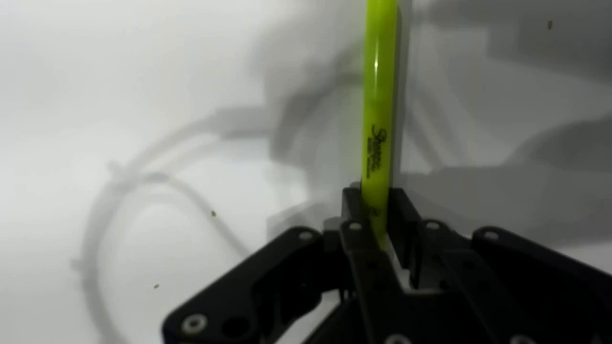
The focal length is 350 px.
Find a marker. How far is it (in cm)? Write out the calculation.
Location: (380, 96)
Opposite edges: (363, 120), (392, 121)
Size in pixels = √((392 − 363)² + (121 − 120)²) = 29 px
True size ≈ 1.3 cm
Distance from the camera = focal length × true size ÷ size in pixels = 350 × 1.3 ÷ 29 = 15.7 cm
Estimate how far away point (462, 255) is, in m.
0.10
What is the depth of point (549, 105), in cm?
15.8
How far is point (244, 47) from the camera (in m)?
0.15
